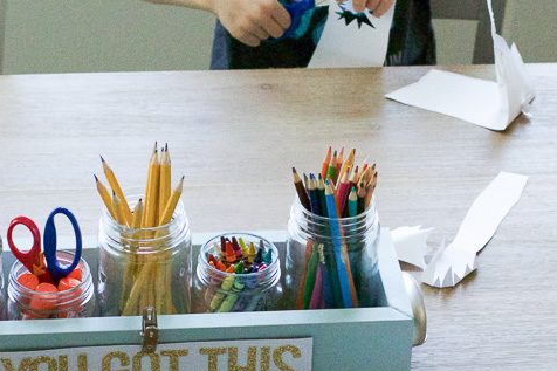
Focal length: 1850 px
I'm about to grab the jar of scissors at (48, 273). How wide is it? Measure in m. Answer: 0.07 meters.
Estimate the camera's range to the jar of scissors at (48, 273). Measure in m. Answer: 1.56 meters.
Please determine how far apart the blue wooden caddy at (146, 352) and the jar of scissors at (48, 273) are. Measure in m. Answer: 0.11 meters.
